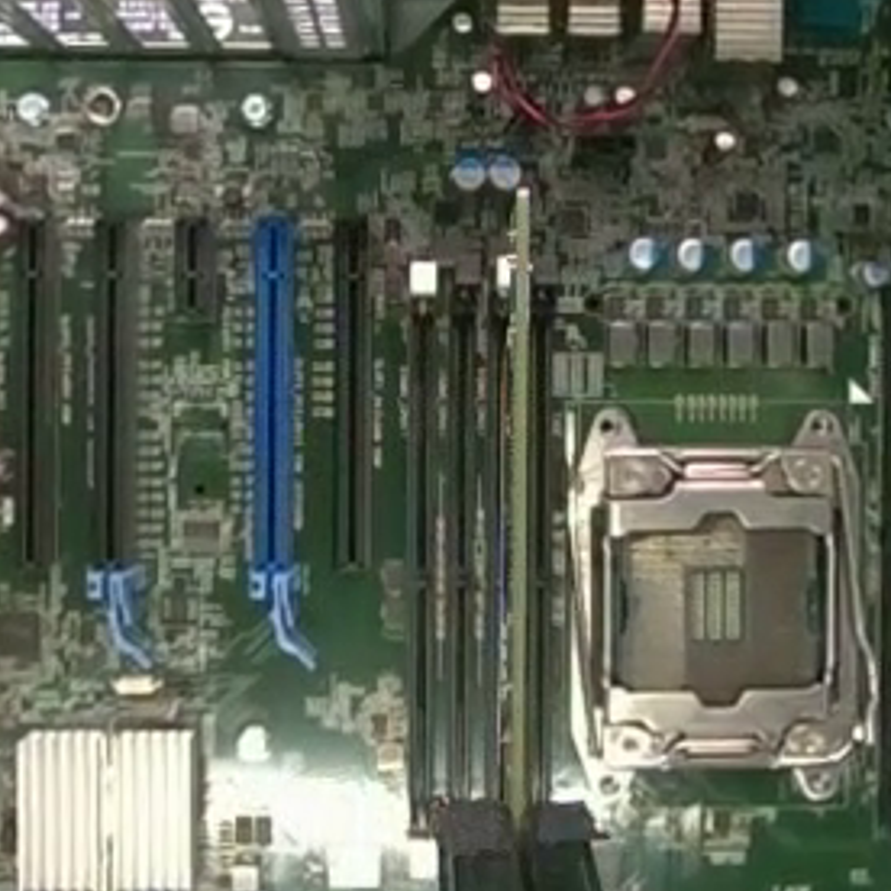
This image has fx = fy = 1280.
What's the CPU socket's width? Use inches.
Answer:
3.0
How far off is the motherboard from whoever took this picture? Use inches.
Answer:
13.0
